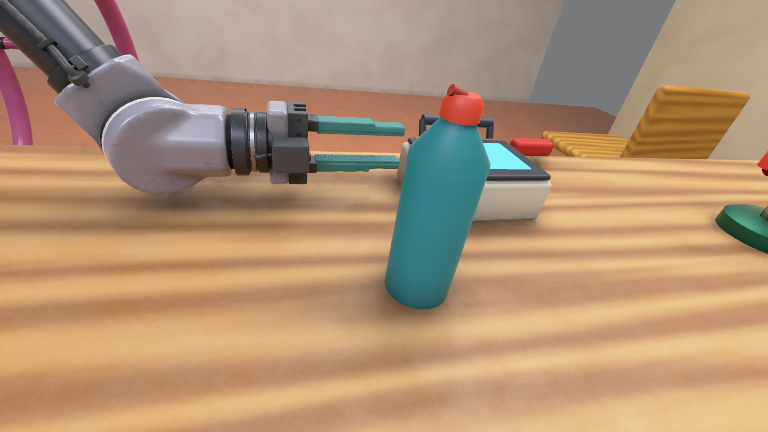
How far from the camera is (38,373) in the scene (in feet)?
0.708

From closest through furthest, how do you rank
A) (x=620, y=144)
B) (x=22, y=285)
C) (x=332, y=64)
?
(x=22, y=285) → (x=620, y=144) → (x=332, y=64)

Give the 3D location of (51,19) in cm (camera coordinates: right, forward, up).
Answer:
(-26.4, 27.9, 15.6)

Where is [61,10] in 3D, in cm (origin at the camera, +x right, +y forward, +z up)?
(-26.2, 28.5, 16.7)

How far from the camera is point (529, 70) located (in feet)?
13.743

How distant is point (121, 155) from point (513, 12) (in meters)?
4.370

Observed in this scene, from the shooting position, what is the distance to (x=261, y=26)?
3259 millimetres

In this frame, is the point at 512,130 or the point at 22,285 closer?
the point at 22,285

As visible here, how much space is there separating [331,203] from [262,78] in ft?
11.703

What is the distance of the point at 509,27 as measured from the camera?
3.840 meters

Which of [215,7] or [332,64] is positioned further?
[332,64]

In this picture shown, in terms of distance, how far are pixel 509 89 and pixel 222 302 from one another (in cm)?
460.6

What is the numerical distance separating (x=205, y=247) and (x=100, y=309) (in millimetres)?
90

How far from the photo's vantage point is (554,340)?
0.292 metres

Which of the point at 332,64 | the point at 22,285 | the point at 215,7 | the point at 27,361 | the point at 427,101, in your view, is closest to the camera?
the point at 27,361

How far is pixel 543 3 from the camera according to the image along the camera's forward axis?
3785mm

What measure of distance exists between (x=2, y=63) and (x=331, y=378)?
1.443 metres

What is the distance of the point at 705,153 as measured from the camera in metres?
1.523

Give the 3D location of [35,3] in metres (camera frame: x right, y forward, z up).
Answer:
(-0.271, 0.273, 0.165)

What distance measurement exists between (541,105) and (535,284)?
15.426 feet

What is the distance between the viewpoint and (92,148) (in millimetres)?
453

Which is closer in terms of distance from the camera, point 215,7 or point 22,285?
point 22,285

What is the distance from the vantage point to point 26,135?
3.629 ft
